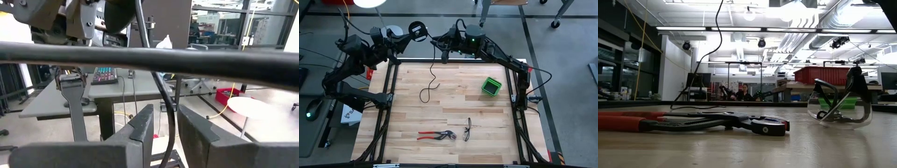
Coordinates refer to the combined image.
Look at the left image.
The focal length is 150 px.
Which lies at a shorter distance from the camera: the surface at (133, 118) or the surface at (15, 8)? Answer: the surface at (133, 118)
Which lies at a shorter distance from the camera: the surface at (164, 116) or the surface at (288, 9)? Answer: the surface at (164, 116)
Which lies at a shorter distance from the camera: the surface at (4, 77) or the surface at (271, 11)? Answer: the surface at (4, 77)
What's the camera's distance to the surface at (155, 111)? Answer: 2.50 metres, roughly.
